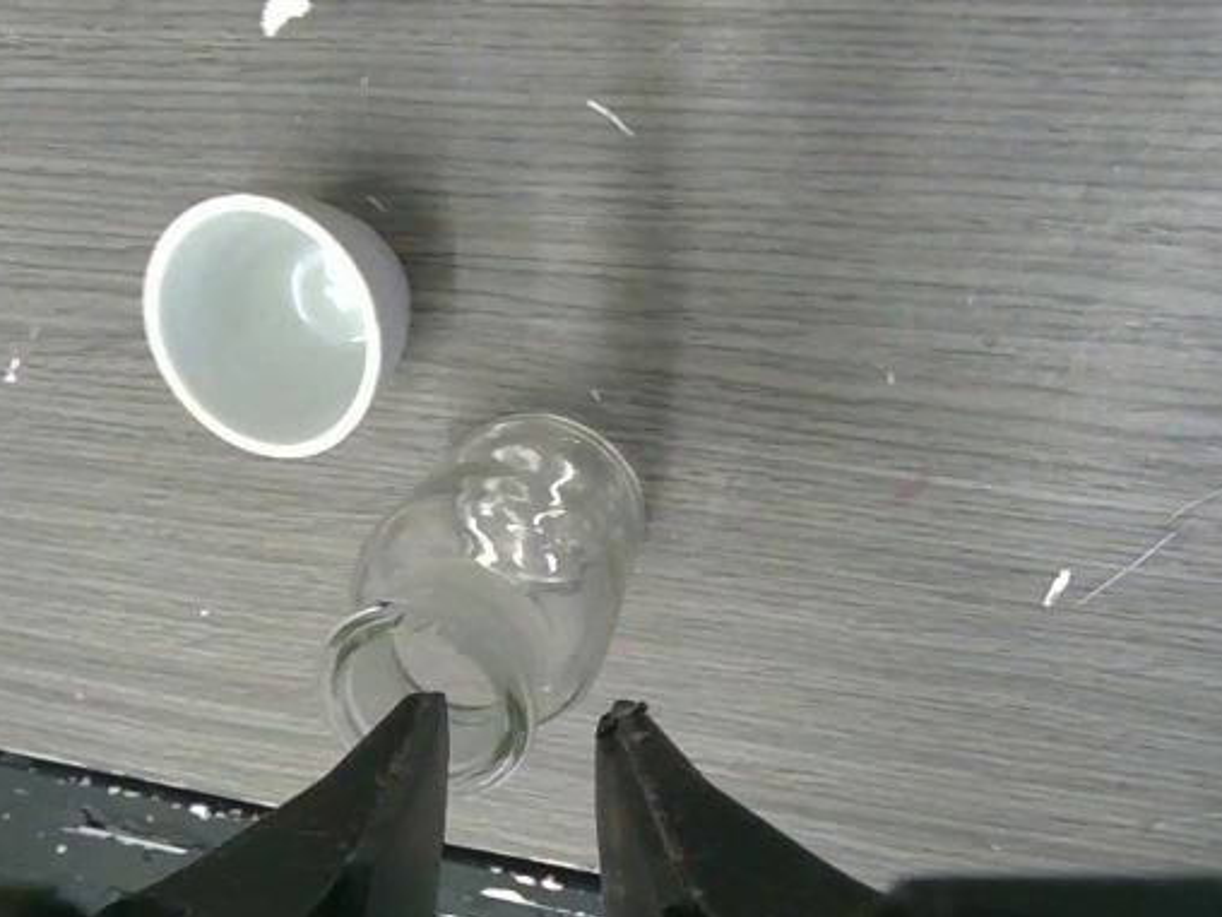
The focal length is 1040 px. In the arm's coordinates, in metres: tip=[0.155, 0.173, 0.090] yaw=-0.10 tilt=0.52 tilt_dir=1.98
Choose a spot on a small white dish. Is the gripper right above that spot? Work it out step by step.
Small white dish: pixel (275, 277)
Where the gripper would land: (541, 668)
Error right in the picture ≈ -0.060 m
Error up in the picture ≈ 0.051 m
Picture right, in the arm's axes = (cos(yaw), sin(yaw)) = (cos(-0.10), sin(-0.10)) = (0.995, -0.100)
Picture up, in the arm's axes = (-sin(yaw), cos(yaw)) = (0.100, 0.995)
Move = error right × picture right + error up × picture up = -0.060 × (0.995, -0.100) + 0.051 × (0.100, 0.995) = (-0.055, 0.057) m
New position = tip + move = (0.155, 0.173) + (-0.055, 0.057) = (0.100, 0.230) m
Length of the move = √((-0.055)² + 0.057²) = 0.079 m
Lined up (within 0.02 m)? 0.079 ≥ 0.02, so no
